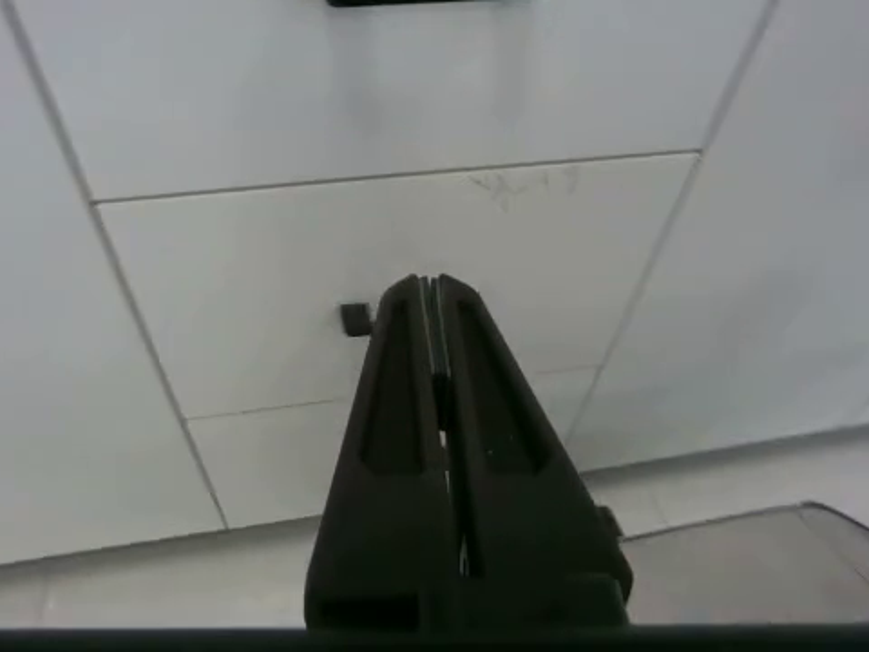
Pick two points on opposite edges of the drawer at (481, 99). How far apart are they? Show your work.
Physical span ≈ 34.9 cm
Opposite edges: (55, 99), (717, 99)
Apparent span = 717 - 55 = 662 px
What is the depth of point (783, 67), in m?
0.334
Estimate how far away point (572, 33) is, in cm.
29.1
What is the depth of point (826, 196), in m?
0.422
